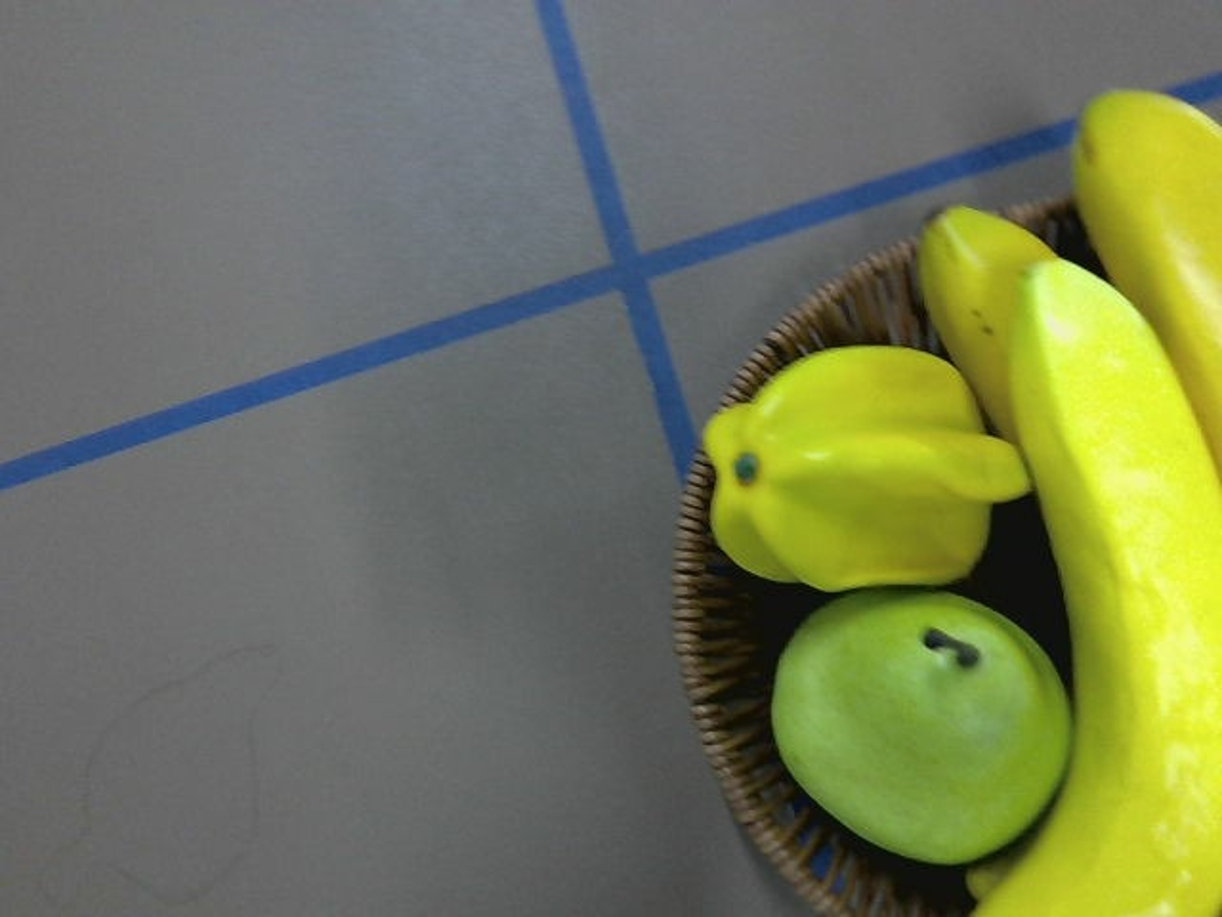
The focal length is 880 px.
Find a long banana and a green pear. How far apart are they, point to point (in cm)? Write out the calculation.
Long banana: pixel (1127, 845), depth ~ 20.0 cm
Green pear: pixel (923, 725), depth ~ 20.3 cm
Gap across the image ~ 5.3 cm
Depth gap = 20.3 - 20.0 = 0.3 cm
Distance = sqrt(gap across the image**2 + depth gap**2) = sqrt(5.3**2 + 0.3**2) = 5.3 cm
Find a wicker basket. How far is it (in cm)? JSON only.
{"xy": [736, 619], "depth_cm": 26.7}
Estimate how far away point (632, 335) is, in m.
0.318
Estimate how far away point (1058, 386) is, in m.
0.209
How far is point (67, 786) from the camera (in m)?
0.304
